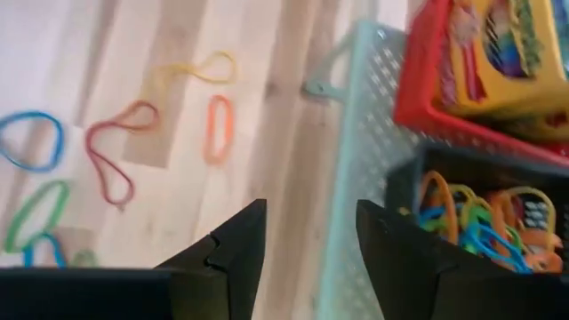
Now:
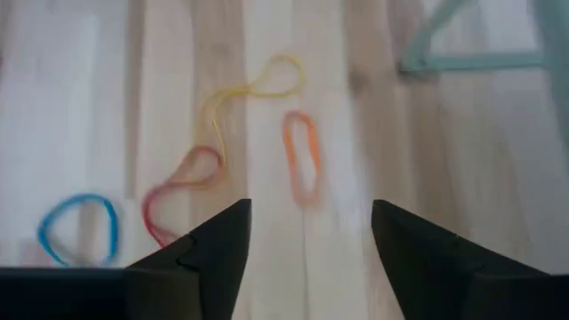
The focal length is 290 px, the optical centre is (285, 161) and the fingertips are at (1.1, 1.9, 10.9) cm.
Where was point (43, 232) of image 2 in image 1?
out of view
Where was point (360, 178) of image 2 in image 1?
[254, 154]
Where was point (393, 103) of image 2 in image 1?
[291, 111]
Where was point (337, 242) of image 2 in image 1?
[226, 192]
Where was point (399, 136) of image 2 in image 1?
[289, 134]
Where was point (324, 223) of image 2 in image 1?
[221, 178]
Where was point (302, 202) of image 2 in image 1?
[209, 161]
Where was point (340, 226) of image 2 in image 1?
[231, 182]
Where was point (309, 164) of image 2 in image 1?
[221, 136]
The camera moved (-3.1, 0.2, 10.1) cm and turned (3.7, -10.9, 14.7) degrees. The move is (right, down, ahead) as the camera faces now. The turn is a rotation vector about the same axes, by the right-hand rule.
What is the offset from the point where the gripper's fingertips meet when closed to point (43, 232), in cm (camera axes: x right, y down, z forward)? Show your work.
Match in image 1: out of view, so can't triangulate
Depth ≈ 22.4 cm
Right of the camera ≈ -19.0 cm
Down from the camera ≈ 5.5 cm
From the fingertips = (right, down, depth) − fingertips = (-19.0, 5.5, 22.4) − (1.1, 1.9, 10.9) = (-20.1, 3.6, 11.5) cm
If I closed now, would that point be between the fingertips? no
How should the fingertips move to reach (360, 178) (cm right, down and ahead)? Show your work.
Match in image 1: (254, 154)
Lens distortion: small
Corrected for the turn = (254, 154) rotated by (-3.7, 10.9, -14.7) degrees = (310, 174)
Shift in x = 310 − 360 = -50 px
Pixels from centre = 310 − 285 = 25 px
Depth = (focal length × move right − pixels from centre × move ahead) ÷ shift = (290 × (-3.1) − 25 × 10.1) ÷ (-50) = (-899 − 252.5) ÷ (-50) = -1151.5 ÷ (-50) = 23.0 cm
Right of the camera = (x − centre x) × depth ÷ focal length = (360 − 285) × 23.0 ÷ 290 = 5.9 cm
Down from the camera = (y − centre y) × depth ÷ focal length = (178 − 161) × 23.0 ÷ 290 = 1.3 cm
From the fingertips = (right, down, depth) − fingertips = (5.9, 1.3, 23.0) − (1.1, 1.9, 10.9) = (4.8, -0.6, 12.1) cm
If I closed now, would that point be between the fingertips? no
